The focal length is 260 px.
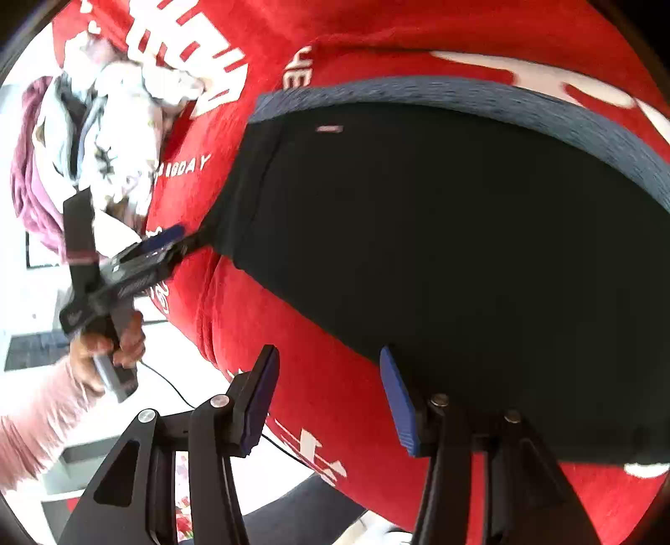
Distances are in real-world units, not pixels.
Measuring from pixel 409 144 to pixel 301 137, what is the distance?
9.5 centimetres

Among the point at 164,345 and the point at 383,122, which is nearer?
the point at 383,122

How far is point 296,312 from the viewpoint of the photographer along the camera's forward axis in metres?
0.20

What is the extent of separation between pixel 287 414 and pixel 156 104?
0.54m

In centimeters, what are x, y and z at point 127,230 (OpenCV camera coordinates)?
(-44.2, -12.2, 43.3)

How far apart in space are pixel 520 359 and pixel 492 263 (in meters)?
0.05

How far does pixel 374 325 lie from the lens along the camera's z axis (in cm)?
15.0

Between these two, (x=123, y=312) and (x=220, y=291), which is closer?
(x=123, y=312)

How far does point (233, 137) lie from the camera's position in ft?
0.97

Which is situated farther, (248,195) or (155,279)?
(248,195)

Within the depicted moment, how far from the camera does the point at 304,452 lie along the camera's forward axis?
22.8cm

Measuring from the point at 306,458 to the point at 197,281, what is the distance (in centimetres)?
26.6

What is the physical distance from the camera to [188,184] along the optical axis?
1.149ft

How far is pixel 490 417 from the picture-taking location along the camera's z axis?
2.49 inches

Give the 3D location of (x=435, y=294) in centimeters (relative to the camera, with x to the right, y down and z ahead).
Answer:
(5.7, 0.5, 12.9)

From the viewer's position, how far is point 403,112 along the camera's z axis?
13.6 centimetres

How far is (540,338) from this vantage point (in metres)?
0.09
